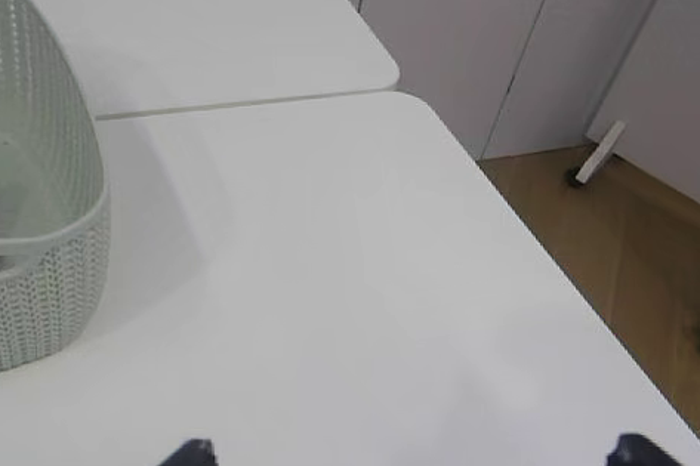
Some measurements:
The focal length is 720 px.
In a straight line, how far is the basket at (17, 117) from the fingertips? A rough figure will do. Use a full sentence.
Distance from the claw tips to the basket at (17, 117) is estimated at 409 millimetres.

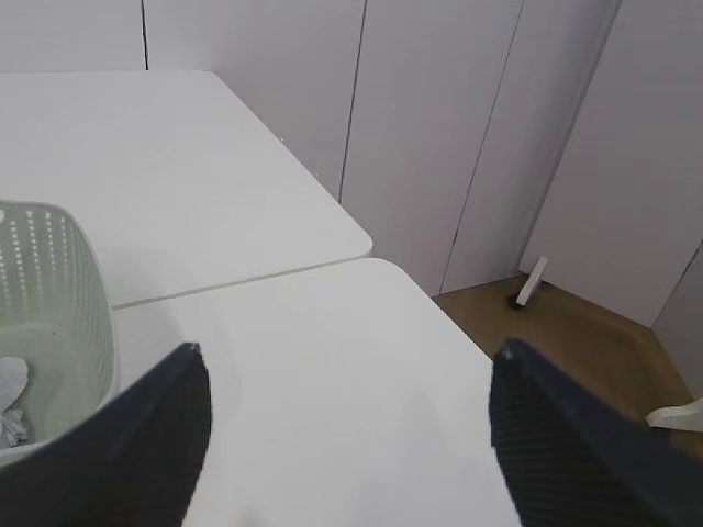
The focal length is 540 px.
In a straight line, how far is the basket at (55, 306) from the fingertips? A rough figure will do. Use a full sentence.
Distance from the claw tips to the basket at (55, 306) is estimated at 345 millimetres.

